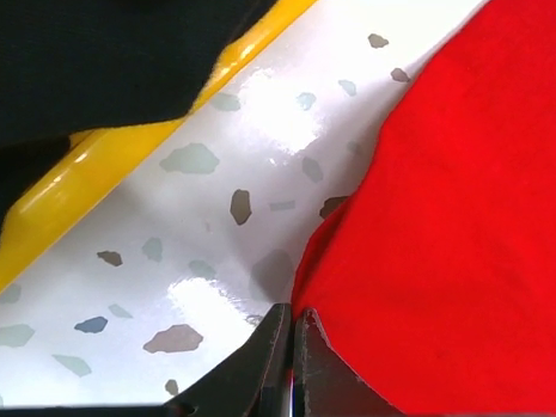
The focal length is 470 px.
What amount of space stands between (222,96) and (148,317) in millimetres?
89

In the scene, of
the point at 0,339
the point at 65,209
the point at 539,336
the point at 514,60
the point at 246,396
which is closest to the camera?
the point at 246,396

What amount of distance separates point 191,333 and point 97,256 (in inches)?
1.88

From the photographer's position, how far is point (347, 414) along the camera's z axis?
0.228ft

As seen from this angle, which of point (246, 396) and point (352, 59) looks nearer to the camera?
point (246, 396)

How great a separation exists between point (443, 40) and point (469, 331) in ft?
0.428

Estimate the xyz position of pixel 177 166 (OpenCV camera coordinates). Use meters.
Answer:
(-0.036, -0.015, 0.174)

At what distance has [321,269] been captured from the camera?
0.188 m

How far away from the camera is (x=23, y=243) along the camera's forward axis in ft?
0.357

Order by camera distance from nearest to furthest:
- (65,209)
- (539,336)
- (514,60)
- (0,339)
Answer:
(65,209), (0,339), (514,60), (539,336)

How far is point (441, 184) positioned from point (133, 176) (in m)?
0.124

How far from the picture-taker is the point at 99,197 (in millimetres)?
111

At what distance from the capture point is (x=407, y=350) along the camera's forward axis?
0.203 meters

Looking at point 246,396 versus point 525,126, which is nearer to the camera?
point 246,396

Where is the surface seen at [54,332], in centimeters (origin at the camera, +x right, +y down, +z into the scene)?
(-8.3, 4.6, 17.7)

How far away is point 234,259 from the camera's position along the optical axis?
187 mm

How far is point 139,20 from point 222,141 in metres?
0.096

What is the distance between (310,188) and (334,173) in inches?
0.45

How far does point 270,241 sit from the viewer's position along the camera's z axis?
0.189 metres

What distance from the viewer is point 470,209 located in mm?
201

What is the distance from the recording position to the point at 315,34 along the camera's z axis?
176 mm

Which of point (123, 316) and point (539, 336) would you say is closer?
point (123, 316)

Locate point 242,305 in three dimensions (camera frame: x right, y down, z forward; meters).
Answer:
(-0.015, 0.040, 0.192)
